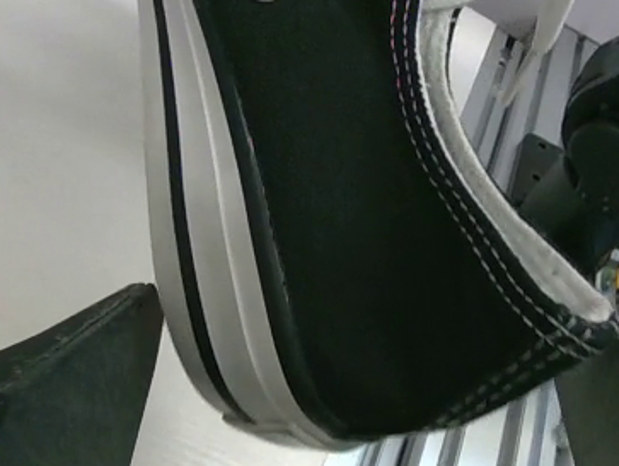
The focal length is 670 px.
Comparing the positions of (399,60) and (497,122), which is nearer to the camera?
(399,60)

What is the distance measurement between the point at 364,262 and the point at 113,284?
8.97 inches

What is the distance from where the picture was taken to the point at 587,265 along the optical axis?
39.8 cm

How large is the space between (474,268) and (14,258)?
0.848 ft

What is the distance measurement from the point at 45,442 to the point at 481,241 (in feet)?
0.24

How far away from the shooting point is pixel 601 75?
1.114 ft

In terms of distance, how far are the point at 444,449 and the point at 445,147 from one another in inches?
9.76

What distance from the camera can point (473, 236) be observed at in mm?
107

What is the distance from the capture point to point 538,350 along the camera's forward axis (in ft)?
0.33

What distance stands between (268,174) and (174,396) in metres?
0.20

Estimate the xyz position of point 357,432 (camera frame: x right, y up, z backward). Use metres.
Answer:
(0.009, -0.036, -0.122)

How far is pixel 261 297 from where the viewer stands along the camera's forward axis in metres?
0.12

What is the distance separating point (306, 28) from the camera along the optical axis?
12.6 centimetres

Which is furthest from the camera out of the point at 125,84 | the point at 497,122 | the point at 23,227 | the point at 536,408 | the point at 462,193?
the point at 497,122

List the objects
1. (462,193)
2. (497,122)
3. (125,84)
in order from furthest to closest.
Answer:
(497,122) > (125,84) > (462,193)

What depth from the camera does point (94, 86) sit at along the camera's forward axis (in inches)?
15.25

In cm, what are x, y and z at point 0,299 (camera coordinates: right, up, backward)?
(-13.4, -2.9, -29.6)

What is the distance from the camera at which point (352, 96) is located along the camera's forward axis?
0.398 feet

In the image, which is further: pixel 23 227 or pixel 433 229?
pixel 23 227

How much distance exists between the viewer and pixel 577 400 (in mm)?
126

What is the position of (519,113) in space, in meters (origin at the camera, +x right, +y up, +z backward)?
(0.170, 0.097, -0.529)

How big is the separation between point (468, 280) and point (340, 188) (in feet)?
0.09

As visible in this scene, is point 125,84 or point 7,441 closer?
point 7,441
